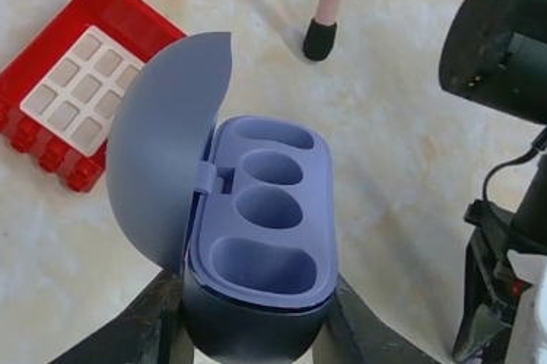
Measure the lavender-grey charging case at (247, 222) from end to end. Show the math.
Physical span ≈ 5.8 cm
Edge pixels: (146, 64), (317, 333)
Span in pixels = √((317 - 146)² + (333 - 64)²) = 319 px
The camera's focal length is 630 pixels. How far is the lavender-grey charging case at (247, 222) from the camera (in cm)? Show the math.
Depth = focal length · physical span / span in pixels = 630 · 5.8 / 319 = 11.5 cm
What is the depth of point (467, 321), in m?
0.371
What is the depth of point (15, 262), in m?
0.295
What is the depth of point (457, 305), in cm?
41.4
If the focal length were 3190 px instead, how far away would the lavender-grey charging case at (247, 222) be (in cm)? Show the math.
Depth = focal length · physical span / span in pixels = 3190 · 5.8 / 319 = 58.0 cm
